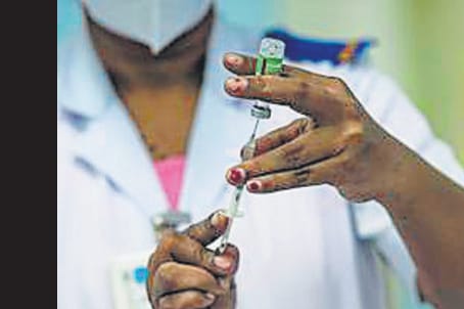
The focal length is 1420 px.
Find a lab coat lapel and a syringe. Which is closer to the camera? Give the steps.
Lab coat lapel: pixel (106, 126), depth ≈ 117.5 cm
Syringe: pixel (258, 112), depth ≈ 101.1 cm
Compare the depths: 101.1 < 117.5
Closer: syringe
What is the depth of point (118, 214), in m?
1.157
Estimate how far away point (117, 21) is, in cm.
115.2
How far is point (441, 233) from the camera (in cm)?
110.8
